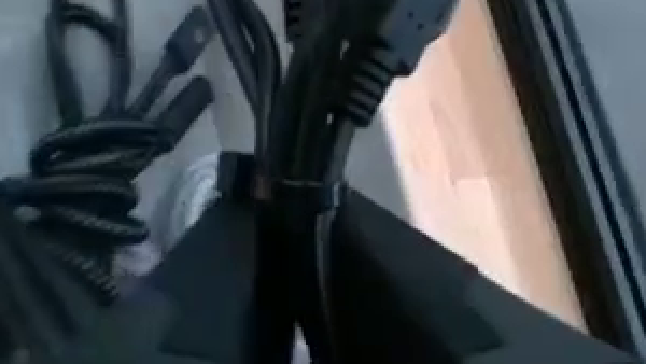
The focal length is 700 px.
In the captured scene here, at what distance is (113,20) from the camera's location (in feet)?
0.66

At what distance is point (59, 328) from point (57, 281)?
10mm

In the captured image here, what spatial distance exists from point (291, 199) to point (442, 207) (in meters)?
0.20

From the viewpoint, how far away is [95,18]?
7.72 inches

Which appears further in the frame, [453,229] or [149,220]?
[453,229]

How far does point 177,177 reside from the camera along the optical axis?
20.9 cm

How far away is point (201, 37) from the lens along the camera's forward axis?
8.59 inches

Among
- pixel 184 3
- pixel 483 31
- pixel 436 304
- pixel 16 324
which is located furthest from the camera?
pixel 483 31

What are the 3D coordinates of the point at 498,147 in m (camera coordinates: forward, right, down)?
(0.307, 0.072, -0.015)

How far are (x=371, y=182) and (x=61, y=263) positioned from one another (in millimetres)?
86

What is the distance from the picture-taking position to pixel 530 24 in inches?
12.31

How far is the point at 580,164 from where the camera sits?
0.31 metres

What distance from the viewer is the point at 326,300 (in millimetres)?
93

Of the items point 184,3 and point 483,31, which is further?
point 483,31

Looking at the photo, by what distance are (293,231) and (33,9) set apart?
0.478ft

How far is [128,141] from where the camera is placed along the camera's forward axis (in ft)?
0.60

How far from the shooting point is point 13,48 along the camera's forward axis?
190mm

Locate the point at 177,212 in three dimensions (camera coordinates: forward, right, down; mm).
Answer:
(199, -42, 9)

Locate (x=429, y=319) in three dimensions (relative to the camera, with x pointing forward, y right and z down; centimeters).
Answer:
(7.0, 1.0, 1.3)

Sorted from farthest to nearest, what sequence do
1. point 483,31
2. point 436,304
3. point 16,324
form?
1. point 483,31
2. point 16,324
3. point 436,304

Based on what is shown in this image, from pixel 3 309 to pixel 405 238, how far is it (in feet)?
0.34

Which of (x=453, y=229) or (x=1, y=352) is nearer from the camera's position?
(x=1, y=352)
